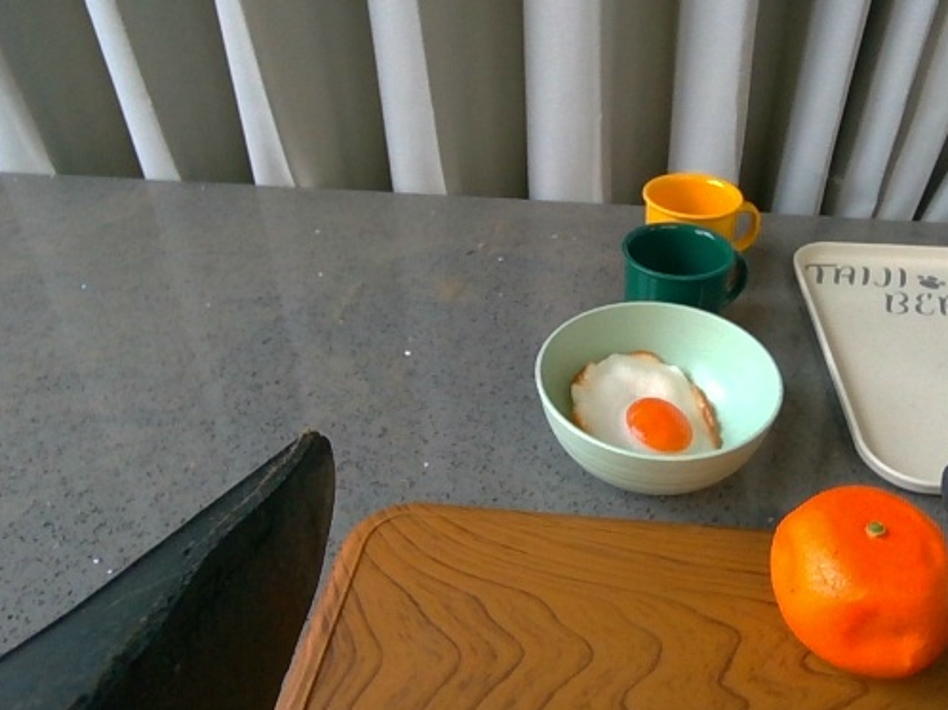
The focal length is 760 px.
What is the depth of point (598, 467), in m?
0.371
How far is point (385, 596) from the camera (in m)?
0.334
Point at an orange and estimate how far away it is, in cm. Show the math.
Location: (865, 581)
Edges: (863, 486), (863, 674)
Apparent span = 674 - 486 = 188 px
Physical span ≈ 7.3 cm
Depth = focal length * physical span / apparent span = 760 * 7.3 / 188 = 29.5 cm
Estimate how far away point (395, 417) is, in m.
0.451
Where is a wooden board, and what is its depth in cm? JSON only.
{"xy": [585, 621], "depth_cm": 32.5}
